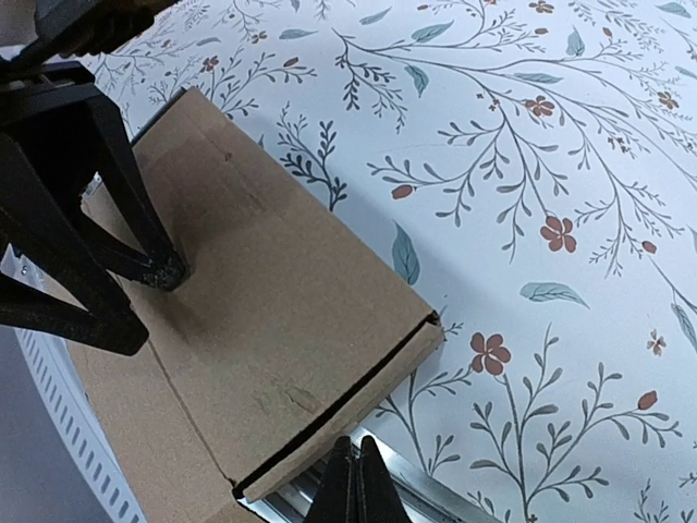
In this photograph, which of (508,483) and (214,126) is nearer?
(508,483)

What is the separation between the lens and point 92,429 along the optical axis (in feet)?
0.624

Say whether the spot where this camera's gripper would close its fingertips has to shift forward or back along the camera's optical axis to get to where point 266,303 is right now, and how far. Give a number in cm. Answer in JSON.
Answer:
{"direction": "forward", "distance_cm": 3.3}

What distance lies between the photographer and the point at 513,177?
0.165 metres

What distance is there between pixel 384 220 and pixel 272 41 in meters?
0.177

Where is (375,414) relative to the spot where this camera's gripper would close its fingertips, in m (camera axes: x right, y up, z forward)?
(0.010, -0.015, 0.059)

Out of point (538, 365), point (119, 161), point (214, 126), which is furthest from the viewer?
point (214, 126)

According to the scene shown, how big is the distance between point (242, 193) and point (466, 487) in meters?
0.155

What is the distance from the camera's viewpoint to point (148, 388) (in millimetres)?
129

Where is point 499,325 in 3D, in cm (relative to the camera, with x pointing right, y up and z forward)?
(6.4, -2.8, 14.8)

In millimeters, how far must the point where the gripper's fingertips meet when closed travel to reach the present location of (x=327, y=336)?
37

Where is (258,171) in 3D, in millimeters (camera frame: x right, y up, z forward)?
(-38, 36, 147)

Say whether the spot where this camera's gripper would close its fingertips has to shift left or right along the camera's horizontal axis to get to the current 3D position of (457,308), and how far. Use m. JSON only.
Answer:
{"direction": "right", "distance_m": 0.045}

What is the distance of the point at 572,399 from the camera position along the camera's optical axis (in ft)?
0.426

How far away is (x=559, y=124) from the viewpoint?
0.165 meters

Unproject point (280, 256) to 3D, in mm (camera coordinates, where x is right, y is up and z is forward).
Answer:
(-25, 1, 130)

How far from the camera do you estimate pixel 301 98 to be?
0.709 ft

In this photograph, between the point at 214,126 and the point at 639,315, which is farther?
the point at 214,126

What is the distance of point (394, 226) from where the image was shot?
17.5 centimetres

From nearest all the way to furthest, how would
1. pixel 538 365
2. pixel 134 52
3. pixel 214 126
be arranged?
pixel 538 365 < pixel 214 126 < pixel 134 52

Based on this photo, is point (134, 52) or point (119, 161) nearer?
point (119, 161)

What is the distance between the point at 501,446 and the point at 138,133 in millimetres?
247

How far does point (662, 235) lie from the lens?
0.134 meters

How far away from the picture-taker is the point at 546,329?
0.466ft

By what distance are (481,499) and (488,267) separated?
102mm

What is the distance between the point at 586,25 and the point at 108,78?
0.448 meters

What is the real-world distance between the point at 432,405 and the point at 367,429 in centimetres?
3.0
